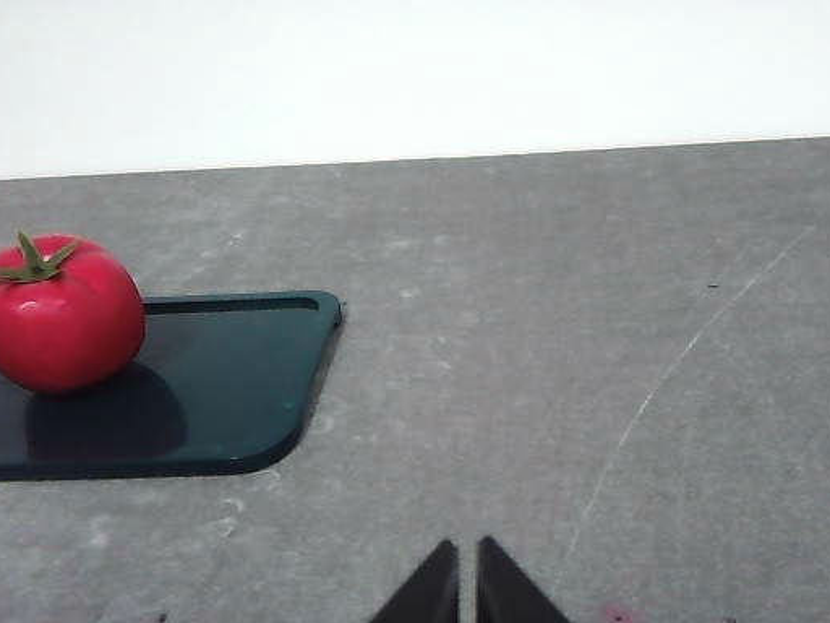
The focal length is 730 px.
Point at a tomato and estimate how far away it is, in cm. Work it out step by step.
Location: (55, 309)
Opposite edges: (4, 250), (107, 376)
Span in pixels = sqrt((107 - 4)**2 + (376 - 250)**2) = 163 px
True span ~ 8.1 cm
Depth = focal length * true span / span in pixels = 730 * 8.1 / 163 = 36.3 cm
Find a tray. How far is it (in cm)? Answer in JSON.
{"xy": [218, 390], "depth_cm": 36.9}
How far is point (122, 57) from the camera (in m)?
0.631
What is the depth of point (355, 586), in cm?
26.4
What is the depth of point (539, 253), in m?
0.491
